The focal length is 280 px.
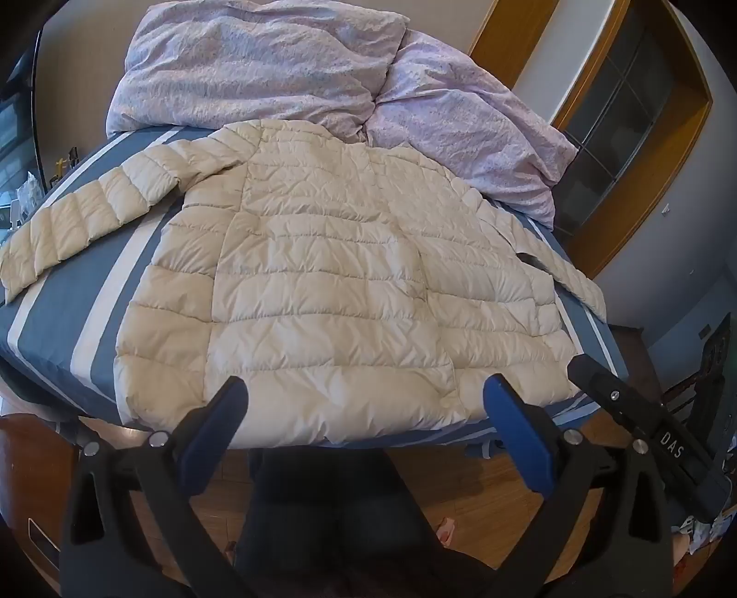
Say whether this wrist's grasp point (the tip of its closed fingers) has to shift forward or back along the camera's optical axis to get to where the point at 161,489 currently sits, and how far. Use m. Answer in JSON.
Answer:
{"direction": "back", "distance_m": 0.087}

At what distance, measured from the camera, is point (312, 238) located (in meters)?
0.268

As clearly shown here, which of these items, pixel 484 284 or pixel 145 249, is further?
pixel 484 284

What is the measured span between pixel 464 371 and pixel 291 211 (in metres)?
0.244

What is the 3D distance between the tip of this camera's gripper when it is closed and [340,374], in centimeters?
6.8

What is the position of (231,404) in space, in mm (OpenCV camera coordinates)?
(-50, 38, 90)

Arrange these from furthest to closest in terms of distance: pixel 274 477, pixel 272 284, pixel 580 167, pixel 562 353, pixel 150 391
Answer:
pixel 580 167 > pixel 274 477 > pixel 562 353 > pixel 272 284 > pixel 150 391

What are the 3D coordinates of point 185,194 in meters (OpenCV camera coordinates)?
(-0.218, -0.128, 0.272)

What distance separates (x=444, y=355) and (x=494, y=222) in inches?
14.85

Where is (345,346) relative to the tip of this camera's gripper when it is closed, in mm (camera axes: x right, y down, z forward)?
(-16, -1, 78)

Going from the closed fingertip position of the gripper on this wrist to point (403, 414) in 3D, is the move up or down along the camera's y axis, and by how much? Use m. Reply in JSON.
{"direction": "down", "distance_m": 0.044}

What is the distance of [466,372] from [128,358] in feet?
0.927

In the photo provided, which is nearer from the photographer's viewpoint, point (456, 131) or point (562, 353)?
point (562, 353)

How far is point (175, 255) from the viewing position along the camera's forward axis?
0.211 m

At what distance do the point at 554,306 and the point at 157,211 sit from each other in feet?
1.848

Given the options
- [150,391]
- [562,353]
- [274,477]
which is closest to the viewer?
[150,391]

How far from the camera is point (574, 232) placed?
151.0 cm

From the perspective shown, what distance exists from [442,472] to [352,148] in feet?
2.875

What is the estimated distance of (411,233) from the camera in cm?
35.0

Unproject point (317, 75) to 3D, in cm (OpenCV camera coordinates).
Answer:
(-10.0, -45.5, 43.1)

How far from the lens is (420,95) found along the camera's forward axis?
0.487 metres

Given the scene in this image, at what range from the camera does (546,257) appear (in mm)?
526

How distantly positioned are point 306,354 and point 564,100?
102.7cm

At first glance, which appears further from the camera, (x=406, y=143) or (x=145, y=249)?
(x=406, y=143)

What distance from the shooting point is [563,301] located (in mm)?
478

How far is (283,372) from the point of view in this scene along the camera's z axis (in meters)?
0.186

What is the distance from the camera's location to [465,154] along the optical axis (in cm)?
56.7
